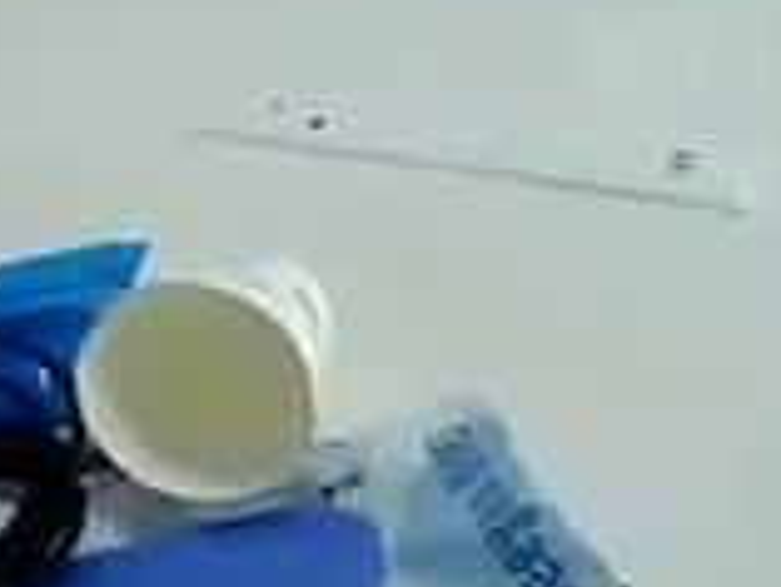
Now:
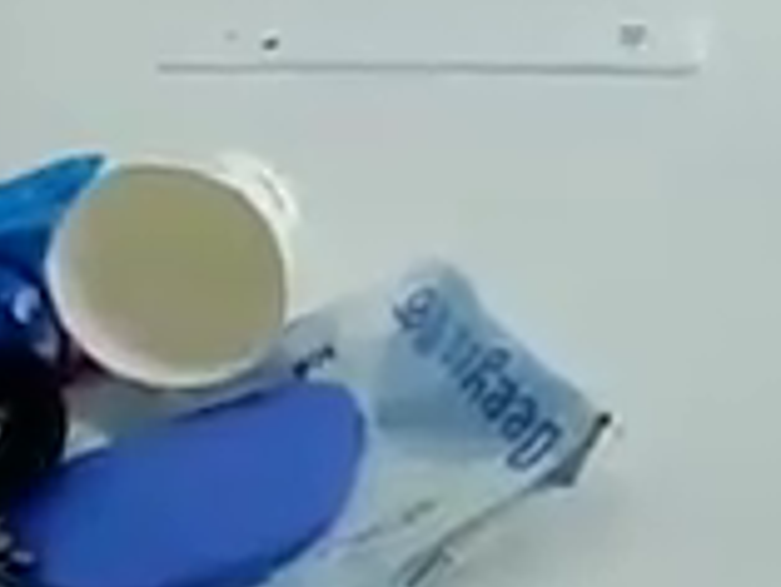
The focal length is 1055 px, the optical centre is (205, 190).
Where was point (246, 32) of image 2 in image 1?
[294, 105]
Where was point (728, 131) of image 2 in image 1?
[767, 281]
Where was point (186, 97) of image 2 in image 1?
[229, 170]
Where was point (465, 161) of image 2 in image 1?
[505, 282]
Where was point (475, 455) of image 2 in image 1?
out of view
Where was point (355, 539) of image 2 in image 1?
out of view
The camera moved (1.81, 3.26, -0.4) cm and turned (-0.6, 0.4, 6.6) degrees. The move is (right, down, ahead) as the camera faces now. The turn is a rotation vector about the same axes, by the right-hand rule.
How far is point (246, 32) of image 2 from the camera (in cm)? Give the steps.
Same point in image 1: (294, 105)
Lens distortion: small
Without the rotation = (294, 105) rotated by (0.6, -0.4, -6.6) degrees = (276, 85)
Disparity in y = 85 - 32 = 53 px
Pixels from centre = 85 - 190 = -105 px
Depth = (focal length × move down - pixels from centre × move ahead) / disparity = (1055 × 3.26 - (-105) × (-0.4)) / 53 = (3439.3 - 42) / 53 = 3397.3 / 53 = 64.1 cm
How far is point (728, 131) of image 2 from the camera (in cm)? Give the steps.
Same point in image 1: (767, 281)
Lens distortion: too large to triangulate
Estimated depth ≈ 42.1 cm
